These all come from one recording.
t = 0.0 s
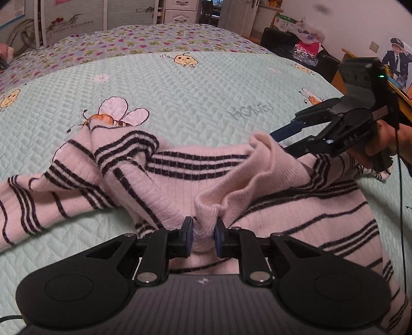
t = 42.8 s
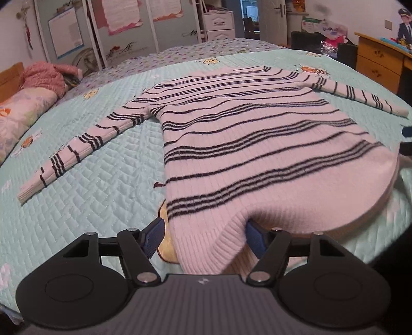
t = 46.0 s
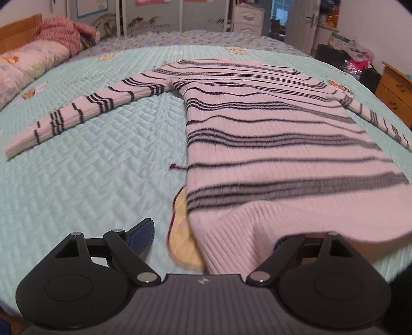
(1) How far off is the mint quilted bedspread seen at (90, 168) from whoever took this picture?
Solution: About 20.5 cm from the camera.
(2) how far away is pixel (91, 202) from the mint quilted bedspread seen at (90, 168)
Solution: Straight line: 5.4 cm.
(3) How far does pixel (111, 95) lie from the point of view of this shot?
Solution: I'd say 31.9 cm.
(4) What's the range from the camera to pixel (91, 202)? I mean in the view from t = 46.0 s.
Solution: Around 17.2 cm.
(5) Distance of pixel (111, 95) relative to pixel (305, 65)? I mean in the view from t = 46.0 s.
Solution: Somewhere around 77.6 cm.
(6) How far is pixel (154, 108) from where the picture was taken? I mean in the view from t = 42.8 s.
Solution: 38.4 cm or so.
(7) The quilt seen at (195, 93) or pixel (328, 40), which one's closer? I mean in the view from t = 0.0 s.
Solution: The quilt seen at (195, 93) is in front.
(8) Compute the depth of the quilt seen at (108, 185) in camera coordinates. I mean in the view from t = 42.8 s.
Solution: Maybe 25.9 cm.
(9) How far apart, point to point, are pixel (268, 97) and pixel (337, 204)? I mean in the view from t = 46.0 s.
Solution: 22.8 cm or so.
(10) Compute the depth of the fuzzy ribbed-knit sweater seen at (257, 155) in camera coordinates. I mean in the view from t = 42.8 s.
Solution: Maybe 24.0 cm.
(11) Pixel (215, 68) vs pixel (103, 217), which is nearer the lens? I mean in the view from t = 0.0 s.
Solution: Pixel (103, 217) is nearer.
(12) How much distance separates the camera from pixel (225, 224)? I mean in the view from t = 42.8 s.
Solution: Depth: 17.9 cm.
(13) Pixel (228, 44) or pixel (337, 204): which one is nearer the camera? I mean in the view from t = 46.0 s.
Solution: Going with pixel (337, 204).
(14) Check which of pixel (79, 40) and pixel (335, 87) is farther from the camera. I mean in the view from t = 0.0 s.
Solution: Pixel (335, 87), it's more distant.
